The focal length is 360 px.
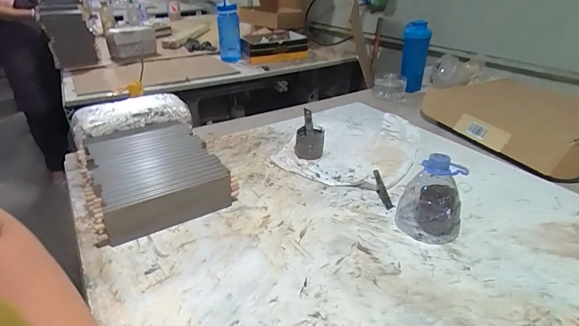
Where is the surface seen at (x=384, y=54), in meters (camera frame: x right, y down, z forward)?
(0.525, -0.601, 1.978)

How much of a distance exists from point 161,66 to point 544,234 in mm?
1797

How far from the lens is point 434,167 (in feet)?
1.831

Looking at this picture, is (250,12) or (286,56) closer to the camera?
(286,56)

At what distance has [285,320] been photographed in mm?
449

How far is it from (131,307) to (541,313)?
52.4 cm

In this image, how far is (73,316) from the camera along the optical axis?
0.979 ft

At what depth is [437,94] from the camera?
103.0cm

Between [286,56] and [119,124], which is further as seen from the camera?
[286,56]

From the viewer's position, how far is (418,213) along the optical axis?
1.885 feet

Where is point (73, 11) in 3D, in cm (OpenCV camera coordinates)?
(-112.2, -78.8, 185.5)

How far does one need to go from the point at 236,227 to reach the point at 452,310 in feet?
1.148

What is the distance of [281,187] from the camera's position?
73.0cm

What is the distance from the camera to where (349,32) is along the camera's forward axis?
2.001 meters

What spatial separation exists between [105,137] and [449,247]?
0.726 metres

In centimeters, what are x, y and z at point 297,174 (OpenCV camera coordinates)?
(1.8, 2.5, 77.7)

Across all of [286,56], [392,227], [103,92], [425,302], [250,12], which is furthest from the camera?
[250,12]

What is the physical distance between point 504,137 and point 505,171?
0.081 meters

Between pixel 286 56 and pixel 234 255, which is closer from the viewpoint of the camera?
pixel 234 255

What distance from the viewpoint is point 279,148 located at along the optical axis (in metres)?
0.910

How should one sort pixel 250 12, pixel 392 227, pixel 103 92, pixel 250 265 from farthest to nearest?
pixel 250 12
pixel 103 92
pixel 392 227
pixel 250 265

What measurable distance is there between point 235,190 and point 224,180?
3.5 cm

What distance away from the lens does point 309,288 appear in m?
0.493
